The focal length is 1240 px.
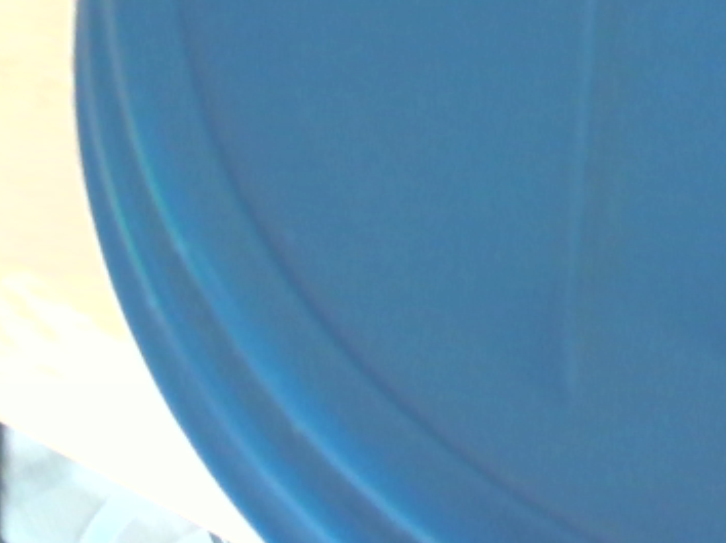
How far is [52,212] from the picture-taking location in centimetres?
37.8

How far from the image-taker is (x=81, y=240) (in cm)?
38.5

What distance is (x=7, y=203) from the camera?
37.4cm

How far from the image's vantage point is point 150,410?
42.5cm

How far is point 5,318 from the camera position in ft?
1.302
